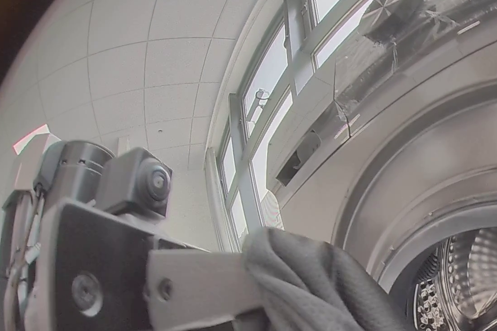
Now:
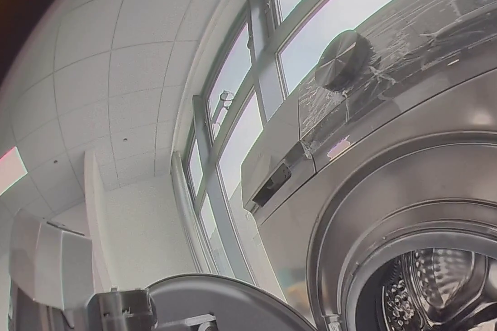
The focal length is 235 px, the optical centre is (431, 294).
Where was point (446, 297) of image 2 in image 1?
[480, 306]
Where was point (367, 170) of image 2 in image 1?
[414, 129]
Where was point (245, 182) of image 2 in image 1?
[270, 160]
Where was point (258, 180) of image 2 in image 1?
[283, 156]
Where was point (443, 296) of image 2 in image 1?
[477, 306]
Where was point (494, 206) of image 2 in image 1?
out of view
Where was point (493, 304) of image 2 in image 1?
out of view
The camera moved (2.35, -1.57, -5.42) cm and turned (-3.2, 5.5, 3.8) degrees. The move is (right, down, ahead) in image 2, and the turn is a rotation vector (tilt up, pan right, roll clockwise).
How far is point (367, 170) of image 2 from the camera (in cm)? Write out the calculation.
In image 1: (414, 129)
Lens distortion: too large to triangulate
Depth by eye: about 19.8 cm
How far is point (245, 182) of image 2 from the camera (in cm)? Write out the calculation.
In image 1: (270, 160)
Lens distortion: too large to triangulate
Depth by eye: about 30.1 cm
